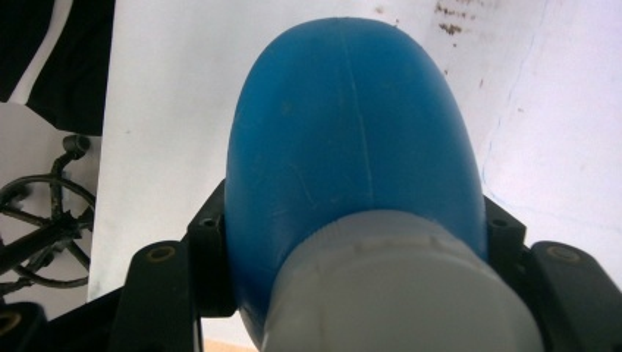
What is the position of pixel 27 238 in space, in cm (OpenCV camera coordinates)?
(-73.3, 16.0, 81.9)

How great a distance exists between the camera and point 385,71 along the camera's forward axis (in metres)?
0.09

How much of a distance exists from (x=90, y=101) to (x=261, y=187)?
13.45 inches

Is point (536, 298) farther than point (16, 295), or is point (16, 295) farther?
point (16, 295)

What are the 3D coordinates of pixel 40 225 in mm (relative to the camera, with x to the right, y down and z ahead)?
(-728, 131, 854)

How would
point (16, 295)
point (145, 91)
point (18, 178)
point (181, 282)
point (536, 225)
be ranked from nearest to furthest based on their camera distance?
point (181, 282), point (145, 91), point (536, 225), point (18, 178), point (16, 295)

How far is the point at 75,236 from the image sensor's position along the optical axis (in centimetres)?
88.4

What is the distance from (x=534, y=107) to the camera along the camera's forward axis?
245 millimetres

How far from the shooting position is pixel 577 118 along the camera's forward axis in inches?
9.71

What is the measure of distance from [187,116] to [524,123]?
26.3 centimetres

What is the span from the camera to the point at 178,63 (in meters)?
0.23

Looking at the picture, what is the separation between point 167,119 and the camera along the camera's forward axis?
0.24 metres

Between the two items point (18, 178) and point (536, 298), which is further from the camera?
point (18, 178)

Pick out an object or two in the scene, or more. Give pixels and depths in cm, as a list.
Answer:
- bottle (351, 160): 7.9 cm

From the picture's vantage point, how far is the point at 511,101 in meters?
0.24

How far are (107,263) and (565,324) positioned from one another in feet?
1.03

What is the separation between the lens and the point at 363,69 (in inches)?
3.39

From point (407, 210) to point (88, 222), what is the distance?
1.03 metres
